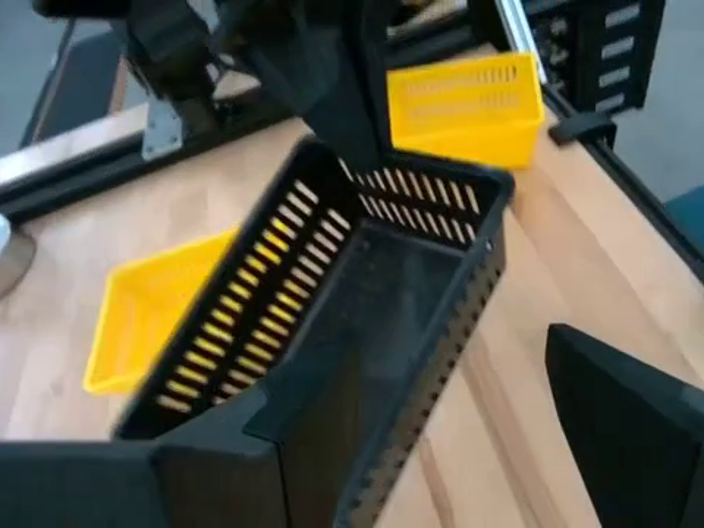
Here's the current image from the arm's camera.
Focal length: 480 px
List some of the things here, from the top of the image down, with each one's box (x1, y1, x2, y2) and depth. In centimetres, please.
1. yellow plastic basket: [387, 53, 544, 169]; 49.6 cm
2. yellow plastic basket: [84, 230, 236, 395]; 39.8 cm

